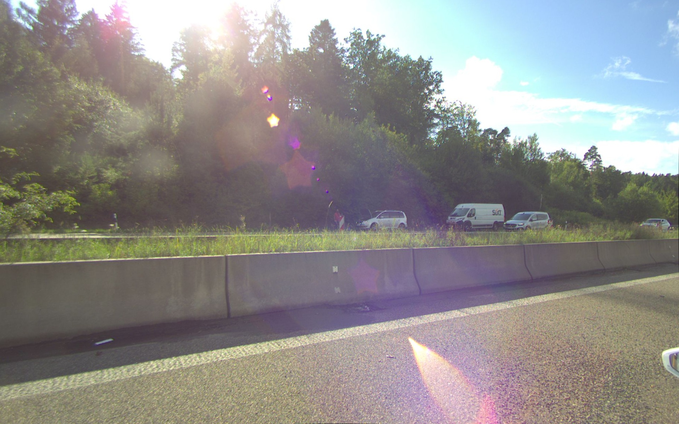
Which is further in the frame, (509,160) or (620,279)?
(509,160)

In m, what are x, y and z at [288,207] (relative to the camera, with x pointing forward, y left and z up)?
(28.09, 4.37, 0.51)

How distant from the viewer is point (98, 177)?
2391 centimetres

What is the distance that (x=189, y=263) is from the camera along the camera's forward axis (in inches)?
187

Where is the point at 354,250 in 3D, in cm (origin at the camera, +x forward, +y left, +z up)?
(610, -22, -61)

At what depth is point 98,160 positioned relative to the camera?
2736cm

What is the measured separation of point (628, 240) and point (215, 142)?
24326mm

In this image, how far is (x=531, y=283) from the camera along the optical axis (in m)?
7.42

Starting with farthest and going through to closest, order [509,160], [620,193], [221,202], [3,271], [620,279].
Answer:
[509,160], [620,193], [221,202], [620,279], [3,271]

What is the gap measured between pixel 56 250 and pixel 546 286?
823 centimetres

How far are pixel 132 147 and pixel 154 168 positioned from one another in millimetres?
2021

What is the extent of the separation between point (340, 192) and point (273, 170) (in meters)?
6.01

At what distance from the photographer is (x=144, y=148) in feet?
78.3

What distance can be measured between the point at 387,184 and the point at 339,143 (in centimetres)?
841

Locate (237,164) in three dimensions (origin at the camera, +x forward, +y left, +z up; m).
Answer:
(27.73, 8.37, 3.85)

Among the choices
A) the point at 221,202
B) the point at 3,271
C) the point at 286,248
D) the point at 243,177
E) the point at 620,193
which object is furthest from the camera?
the point at 620,193

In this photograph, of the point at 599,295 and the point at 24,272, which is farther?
the point at 599,295

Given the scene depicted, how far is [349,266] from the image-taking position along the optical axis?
5976mm

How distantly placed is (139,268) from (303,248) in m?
2.56

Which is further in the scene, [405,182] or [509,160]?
[509,160]

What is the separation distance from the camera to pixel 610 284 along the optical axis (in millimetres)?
7409

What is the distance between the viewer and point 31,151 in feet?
69.0

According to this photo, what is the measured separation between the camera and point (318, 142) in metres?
30.1
